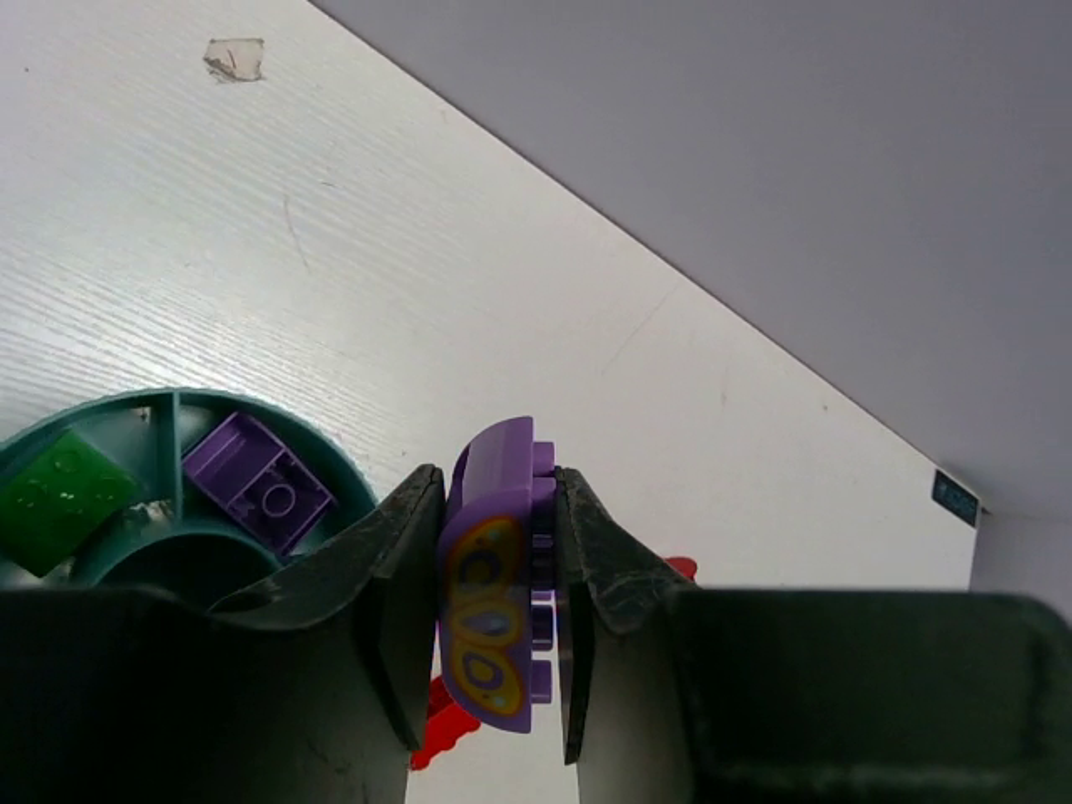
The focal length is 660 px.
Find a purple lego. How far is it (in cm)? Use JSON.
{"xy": [494, 587], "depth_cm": 12.2}
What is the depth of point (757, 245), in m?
0.419
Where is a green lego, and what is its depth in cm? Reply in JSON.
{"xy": [59, 494], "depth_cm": 23.4}
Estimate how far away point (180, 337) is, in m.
0.300
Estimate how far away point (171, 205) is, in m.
0.299
